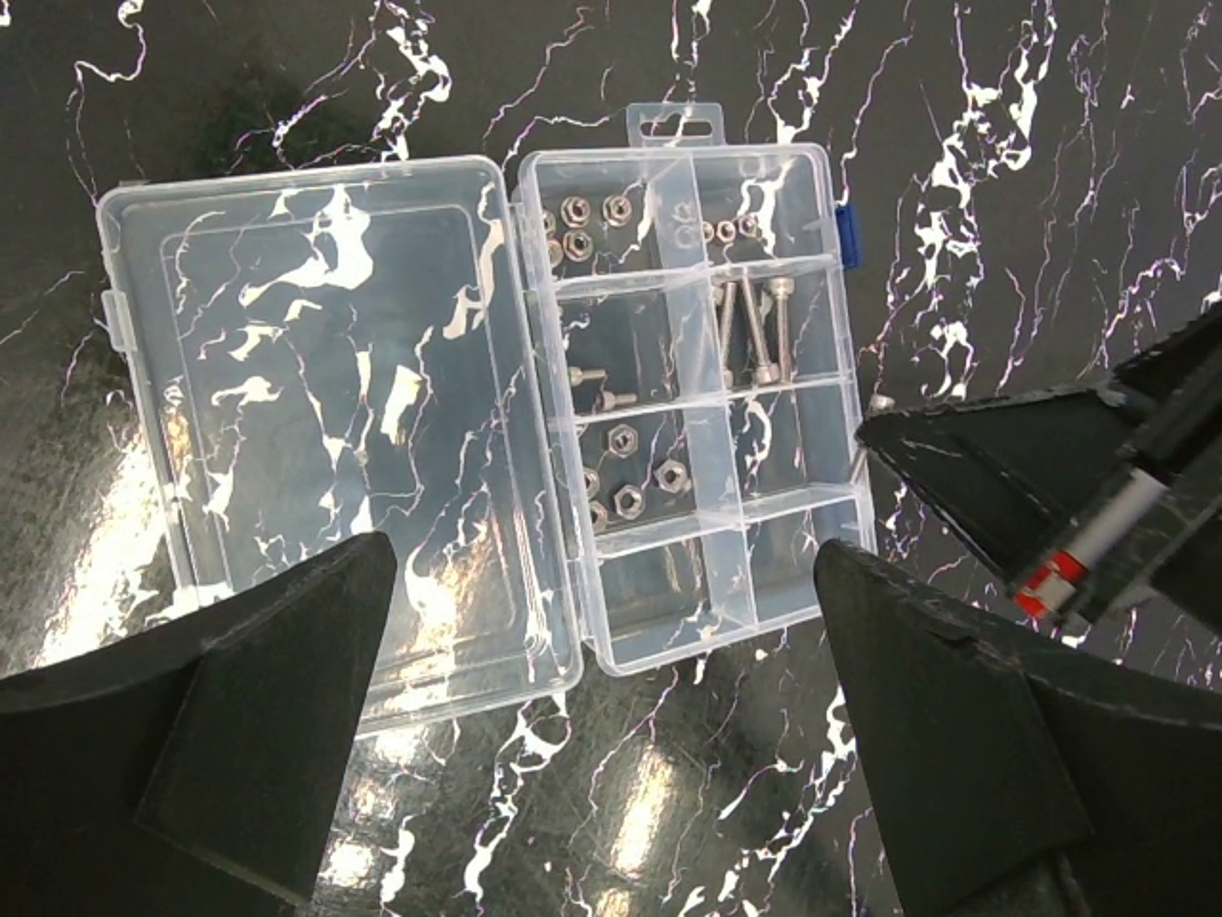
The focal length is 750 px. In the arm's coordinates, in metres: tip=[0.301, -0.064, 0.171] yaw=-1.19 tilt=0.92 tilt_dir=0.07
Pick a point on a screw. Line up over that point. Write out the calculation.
Screw: pixel (766, 373)
Going straight down, the gripper lands at: (457, 510)
Error right in the image: about 0.137 m
Error up in the image: about 0.062 m
Image right, in the arm's axes = (cos(yaw), sin(yaw)) = (cos(-1.19), sin(-1.19)) = (0.372, -0.928)
Image up, in the arm's axes = (-sin(yaw), cos(yaw)) = (0.928, 0.372)
Move = error right * image right + error up * image up = 0.137 * (0.372, -0.928) + 0.062 * (0.928, 0.372) = (0.109, -0.104) m
Target = tip + move = (0.301, -0.064) + (0.109, -0.104) = (0.410, -0.168) m
Length of the move = sqrt(0.109^2 + (-0.104)^2) = 0.151 m
Lined up before the move (within 0.02 m)? 0.151 >= 0.02, so no
